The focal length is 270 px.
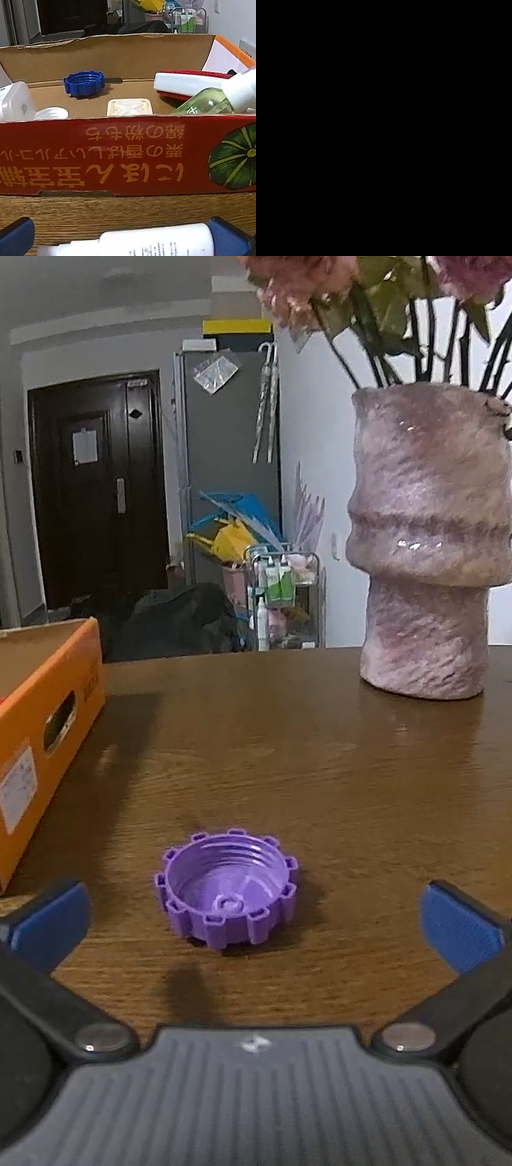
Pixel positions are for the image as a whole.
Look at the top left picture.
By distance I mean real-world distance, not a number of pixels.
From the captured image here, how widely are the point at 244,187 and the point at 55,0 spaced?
459.5cm

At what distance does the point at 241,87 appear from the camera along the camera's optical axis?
0.15 metres

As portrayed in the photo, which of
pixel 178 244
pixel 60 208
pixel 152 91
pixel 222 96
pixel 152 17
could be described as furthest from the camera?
pixel 152 17

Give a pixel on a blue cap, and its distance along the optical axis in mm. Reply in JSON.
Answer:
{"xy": [84, 84], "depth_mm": 326}

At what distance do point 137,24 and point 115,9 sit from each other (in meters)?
2.99

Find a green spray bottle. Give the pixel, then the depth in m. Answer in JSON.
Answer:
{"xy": [227, 95], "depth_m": 0.154}

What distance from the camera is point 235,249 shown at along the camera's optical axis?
0.10 meters

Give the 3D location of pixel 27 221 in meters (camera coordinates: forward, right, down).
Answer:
(0.122, -0.050, 0.045)

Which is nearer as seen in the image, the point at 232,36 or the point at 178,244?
the point at 178,244

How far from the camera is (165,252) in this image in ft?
0.41

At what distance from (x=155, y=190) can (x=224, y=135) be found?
63 millimetres

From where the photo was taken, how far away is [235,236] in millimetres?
106

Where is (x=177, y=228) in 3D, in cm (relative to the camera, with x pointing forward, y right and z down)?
(13.7, 2.7, 5.4)

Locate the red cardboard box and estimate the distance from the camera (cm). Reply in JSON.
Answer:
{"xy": [93, 161], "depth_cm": 17.2}

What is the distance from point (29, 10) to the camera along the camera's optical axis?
12.435 ft

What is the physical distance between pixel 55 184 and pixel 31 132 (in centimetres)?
4.6

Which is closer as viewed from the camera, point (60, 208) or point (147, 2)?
point (60, 208)

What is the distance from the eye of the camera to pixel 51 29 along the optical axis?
427.4 centimetres

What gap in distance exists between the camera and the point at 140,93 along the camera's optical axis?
34.3 cm

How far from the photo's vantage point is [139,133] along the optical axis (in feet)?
0.52
